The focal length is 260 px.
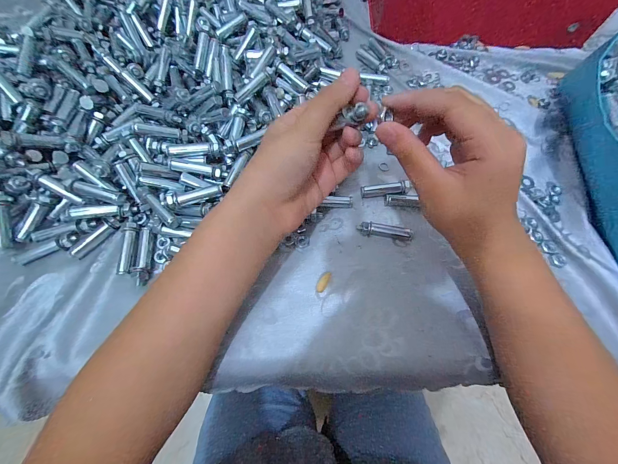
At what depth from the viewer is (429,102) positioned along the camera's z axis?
159 mm

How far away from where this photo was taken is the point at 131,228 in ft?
0.826

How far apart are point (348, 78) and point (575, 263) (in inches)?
10.84

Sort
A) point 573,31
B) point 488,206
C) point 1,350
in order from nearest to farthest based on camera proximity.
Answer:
point 488,206 → point 1,350 → point 573,31

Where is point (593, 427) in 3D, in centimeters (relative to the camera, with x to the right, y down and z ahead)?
(19.6, 13.5, 18.2)

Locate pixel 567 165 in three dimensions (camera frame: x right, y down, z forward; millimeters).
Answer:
(297, -76, 304)

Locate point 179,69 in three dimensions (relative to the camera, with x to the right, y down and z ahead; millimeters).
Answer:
(-159, -198, 324)

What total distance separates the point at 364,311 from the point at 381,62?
0.313 metres

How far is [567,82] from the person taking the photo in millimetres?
339

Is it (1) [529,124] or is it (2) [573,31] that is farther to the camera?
(2) [573,31]

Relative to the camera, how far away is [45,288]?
0.244m

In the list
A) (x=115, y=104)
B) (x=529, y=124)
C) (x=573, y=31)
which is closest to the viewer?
(x=115, y=104)

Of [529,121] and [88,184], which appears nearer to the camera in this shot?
[88,184]

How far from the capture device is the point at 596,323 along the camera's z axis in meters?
0.243

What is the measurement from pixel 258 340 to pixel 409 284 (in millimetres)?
149

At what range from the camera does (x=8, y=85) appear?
0.822 feet

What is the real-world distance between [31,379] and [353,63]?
0.475 m

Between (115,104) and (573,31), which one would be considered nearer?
(115,104)

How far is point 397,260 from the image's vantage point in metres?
0.260

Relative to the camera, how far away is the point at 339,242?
0.875ft

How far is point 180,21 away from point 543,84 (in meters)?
0.480

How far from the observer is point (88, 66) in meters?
0.295

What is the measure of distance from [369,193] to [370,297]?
0.361ft
